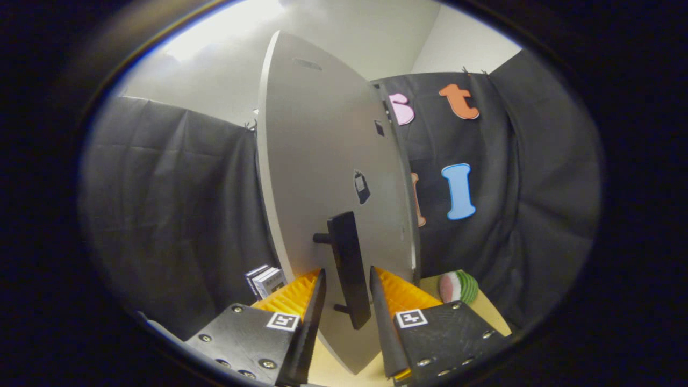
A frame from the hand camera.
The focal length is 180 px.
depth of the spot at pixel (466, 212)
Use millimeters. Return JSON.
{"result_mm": 683}
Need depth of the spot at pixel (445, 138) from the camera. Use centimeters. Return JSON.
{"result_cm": 66.6}
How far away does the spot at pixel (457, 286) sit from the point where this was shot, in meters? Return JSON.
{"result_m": 0.493}
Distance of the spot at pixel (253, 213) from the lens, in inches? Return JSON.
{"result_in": 36.6}
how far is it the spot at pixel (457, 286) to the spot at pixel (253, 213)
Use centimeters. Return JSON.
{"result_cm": 109.7}
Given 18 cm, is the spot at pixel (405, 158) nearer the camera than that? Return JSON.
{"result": false}
